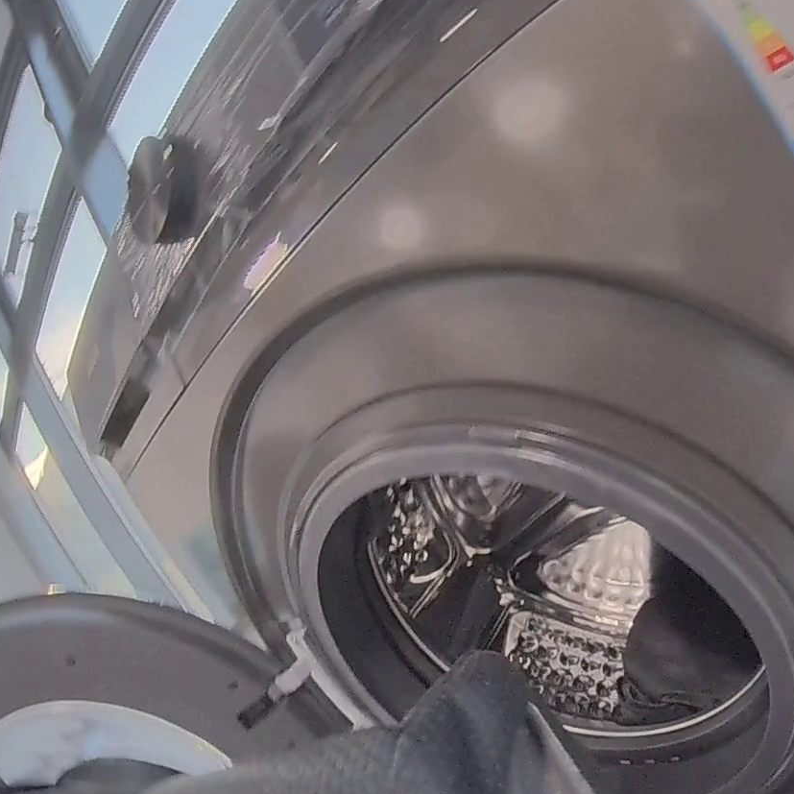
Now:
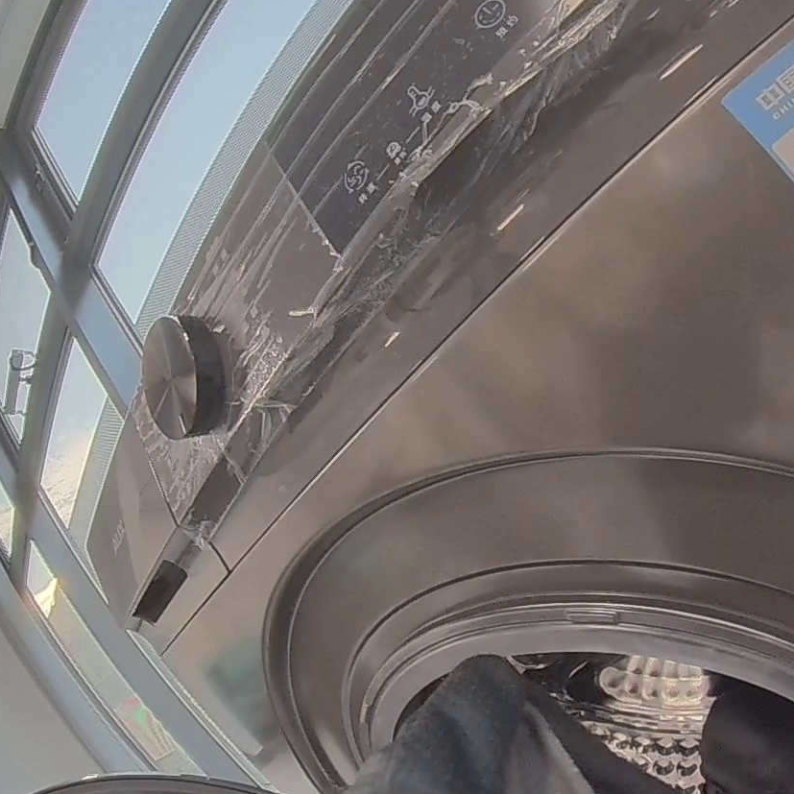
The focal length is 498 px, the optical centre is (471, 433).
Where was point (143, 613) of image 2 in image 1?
[109, 437]
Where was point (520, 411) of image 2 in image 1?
[447, 221]
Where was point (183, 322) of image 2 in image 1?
[167, 139]
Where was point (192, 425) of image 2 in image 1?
[162, 233]
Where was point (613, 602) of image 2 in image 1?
[524, 429]
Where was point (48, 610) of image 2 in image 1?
[37, 480]
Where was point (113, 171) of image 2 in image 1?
[135, 31]
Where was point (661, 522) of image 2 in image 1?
[570, 347]
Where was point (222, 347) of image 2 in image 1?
[197, 161]
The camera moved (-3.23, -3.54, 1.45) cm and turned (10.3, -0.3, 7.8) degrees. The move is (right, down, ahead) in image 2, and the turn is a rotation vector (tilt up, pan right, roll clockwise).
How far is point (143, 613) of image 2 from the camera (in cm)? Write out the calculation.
Same point in image 1: (109, 437)
Lens distortion: too large to triangulate
Estimated depth ≈ 34.0 cm
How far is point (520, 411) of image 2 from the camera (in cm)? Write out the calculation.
Same point in image 1: (447, 221)
Lens distortion: too large to triangulate
Estimated depth ≈ 16.7 cm
